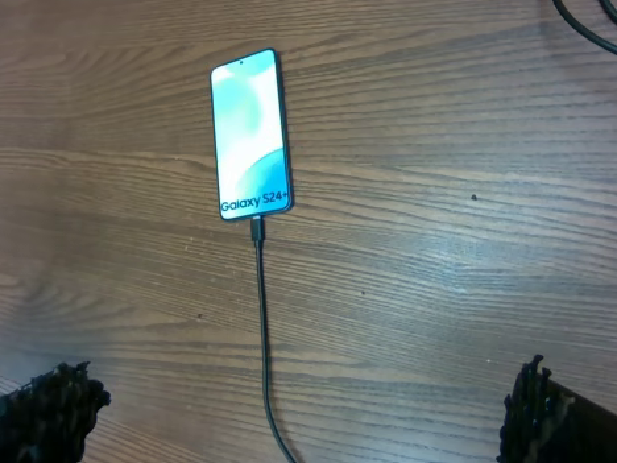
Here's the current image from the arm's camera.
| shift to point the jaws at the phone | Left: 5.6 cm, up: 1.3 cm |
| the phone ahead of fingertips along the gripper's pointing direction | 35.1 cm |
